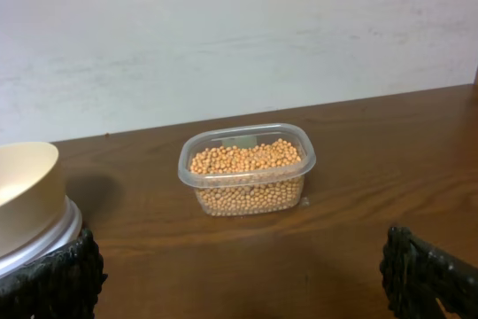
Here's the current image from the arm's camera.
Determine if the end effector, advanced 10 cm along its pointing direction, would still be short of the bowl at <11, 185>. (Y/N)
=> Y
Need the left-right offset of the bowl at <11, 185> wrt the fingertips.
=> Left by 29.9 cm
